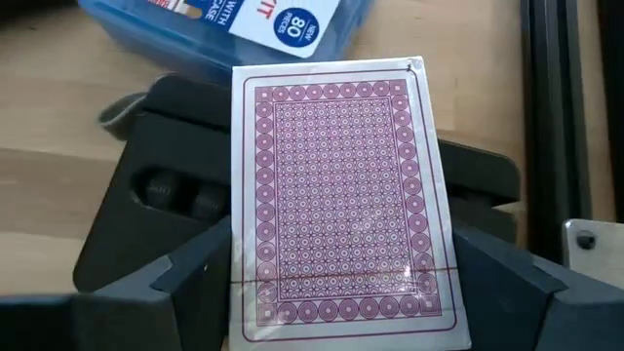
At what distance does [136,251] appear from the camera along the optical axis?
12.3cm

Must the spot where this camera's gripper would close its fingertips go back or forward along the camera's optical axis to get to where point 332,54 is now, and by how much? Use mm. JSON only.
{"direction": "forward", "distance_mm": 38}

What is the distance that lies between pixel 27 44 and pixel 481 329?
0.835 ft

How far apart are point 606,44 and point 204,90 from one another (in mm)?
239

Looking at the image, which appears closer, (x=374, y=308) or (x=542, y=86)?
(x=374, y=308)

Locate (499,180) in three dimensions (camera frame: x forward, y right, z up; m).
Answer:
(0.141, 0.084, -0.002)

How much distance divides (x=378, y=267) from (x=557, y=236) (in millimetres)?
123

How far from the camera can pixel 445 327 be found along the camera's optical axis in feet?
0.272

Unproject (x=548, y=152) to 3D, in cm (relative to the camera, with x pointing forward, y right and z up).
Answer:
(16.8, 12.7, 1.3)

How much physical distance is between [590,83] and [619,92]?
0.051ft

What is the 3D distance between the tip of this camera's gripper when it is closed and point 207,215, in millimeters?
56

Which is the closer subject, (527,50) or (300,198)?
(300,198)

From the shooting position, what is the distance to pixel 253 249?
9.0 centimetres

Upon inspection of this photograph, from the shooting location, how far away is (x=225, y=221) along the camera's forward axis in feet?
0.315

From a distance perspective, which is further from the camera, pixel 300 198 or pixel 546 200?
pixel 546 200

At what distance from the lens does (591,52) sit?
0.649 feet

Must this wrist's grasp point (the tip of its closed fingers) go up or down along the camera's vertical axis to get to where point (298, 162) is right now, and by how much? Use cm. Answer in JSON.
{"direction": "up", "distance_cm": 2.3}

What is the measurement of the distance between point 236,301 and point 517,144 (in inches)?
7.13

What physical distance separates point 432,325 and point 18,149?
213 millimetres

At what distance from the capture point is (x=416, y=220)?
0.301ft

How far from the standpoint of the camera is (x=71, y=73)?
0.177m

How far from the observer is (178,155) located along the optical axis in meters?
0.131

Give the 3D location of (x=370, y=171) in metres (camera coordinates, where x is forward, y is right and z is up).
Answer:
(0.097, 0.018, 0.002)

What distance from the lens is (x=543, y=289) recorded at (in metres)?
0.061

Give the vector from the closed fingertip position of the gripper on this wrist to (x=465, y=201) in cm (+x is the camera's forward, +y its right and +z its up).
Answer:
(2.8, 5.6, 0.8)
